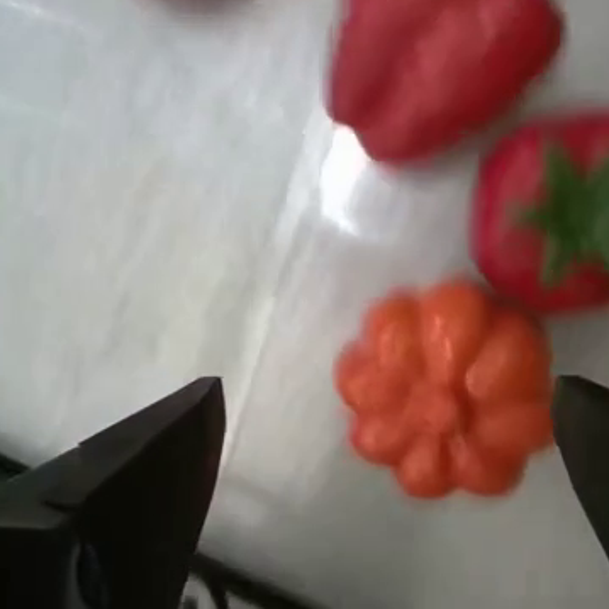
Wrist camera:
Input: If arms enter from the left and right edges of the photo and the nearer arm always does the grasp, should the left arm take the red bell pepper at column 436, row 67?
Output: no
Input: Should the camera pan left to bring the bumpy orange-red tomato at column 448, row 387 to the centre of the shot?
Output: no
